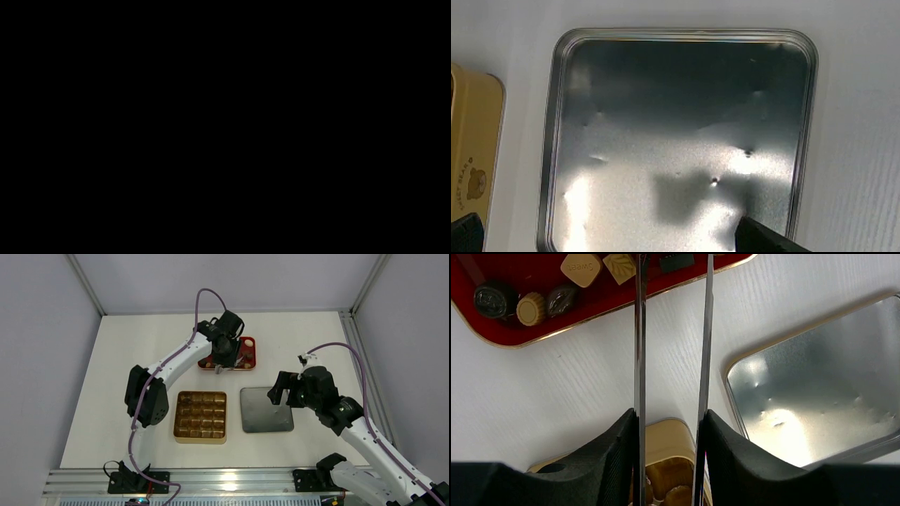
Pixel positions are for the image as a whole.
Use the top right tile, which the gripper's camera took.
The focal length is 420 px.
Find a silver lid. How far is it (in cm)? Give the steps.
Pixel: (678, 154)
Edge pixels: (544, 143), (802, 177)
Apparent size = √((802 − 544)² + (177 − 143)²) = 260 px
True size ≈ 19.1 cm
Distance = focal length × true size / apparent size = 420 × 19.1 / 260 = 30.9 cm
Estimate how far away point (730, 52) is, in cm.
28.2
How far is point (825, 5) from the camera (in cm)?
26.0
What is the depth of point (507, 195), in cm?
35.2
